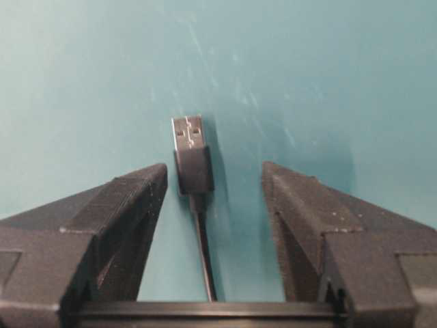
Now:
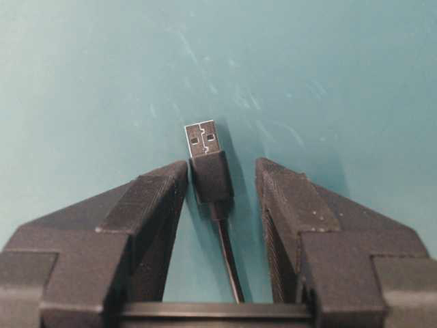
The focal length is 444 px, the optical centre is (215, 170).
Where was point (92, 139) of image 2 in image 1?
[39, 151]
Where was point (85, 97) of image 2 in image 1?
[36, 112]
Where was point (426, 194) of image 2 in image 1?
hidden
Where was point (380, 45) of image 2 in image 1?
[300, 86]
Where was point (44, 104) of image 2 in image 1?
out of view
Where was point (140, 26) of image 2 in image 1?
[92, 52]
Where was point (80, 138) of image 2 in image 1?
[28, 149]
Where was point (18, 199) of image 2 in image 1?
out of view
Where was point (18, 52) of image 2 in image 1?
out of view
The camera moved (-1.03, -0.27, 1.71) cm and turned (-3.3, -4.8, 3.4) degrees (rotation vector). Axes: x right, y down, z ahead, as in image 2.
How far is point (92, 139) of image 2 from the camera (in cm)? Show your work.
Same point in image 1: (39, 151)
Lens distortion: small
With the camera's turn undone = (39, 151) rotated by (3.3, 4.8, -3.4) degrees = (79, 135)
Parallax in x = 79 − 92 = -13 px
Pixels from centre = 79 − 215 = -136 px
Depth = (focal length × move right − pixels from centre × move ahead) ÷ parallax = (444 × (-1.03) − (-136) × 1.71) ÷ (-13) = (-457.32 − (-232.56)) ÷ (-13) = -224.76 ÷ (-13) = 17.3 cm
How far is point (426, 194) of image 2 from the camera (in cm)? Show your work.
Same point in image 1: hidden, so can't triangulate
Depth by eye ≈ 14.1 cm
